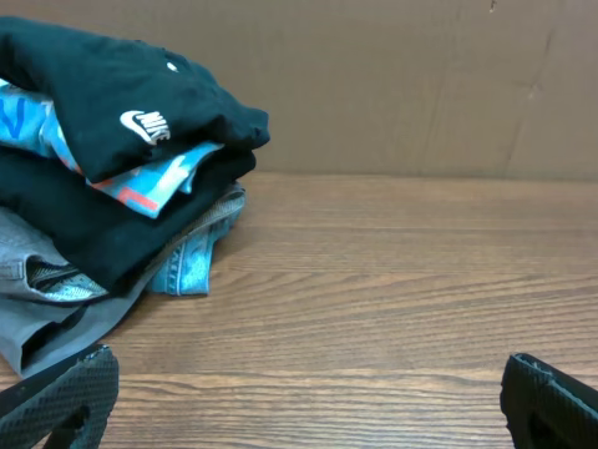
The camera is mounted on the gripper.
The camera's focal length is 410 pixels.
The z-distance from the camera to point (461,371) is 305mm.
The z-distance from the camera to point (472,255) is 446mm.
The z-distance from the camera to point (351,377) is 297mm.
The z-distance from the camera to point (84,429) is 85mm.
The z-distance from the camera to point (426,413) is 274mm.
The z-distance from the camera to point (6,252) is 280mm.
